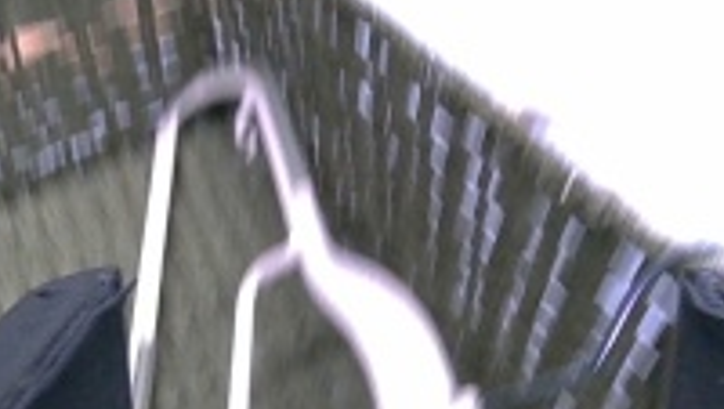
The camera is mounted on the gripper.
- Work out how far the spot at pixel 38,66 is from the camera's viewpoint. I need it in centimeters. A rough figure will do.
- Approximately 31 centimeters
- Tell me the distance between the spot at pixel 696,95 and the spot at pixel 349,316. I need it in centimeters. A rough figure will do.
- Approximately 20 centimeters
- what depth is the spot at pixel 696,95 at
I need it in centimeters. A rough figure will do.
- Approximately 38 centimeters
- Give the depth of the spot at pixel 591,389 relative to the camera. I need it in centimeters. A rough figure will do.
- Approximately 20 centimeters
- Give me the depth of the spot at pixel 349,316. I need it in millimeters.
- Approximately 286 millimeters
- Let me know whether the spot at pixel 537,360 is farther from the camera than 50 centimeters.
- No
